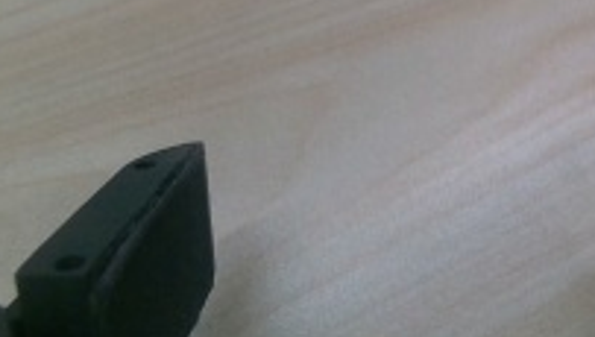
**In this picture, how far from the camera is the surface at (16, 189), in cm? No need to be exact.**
13 centimetres

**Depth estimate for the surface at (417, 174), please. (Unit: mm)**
124 millimetres

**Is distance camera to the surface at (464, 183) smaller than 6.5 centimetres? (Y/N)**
N

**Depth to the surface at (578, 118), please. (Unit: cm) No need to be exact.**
13 centimetres

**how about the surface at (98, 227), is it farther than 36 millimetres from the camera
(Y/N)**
Y

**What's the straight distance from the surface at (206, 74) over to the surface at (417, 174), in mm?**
49 millimetres

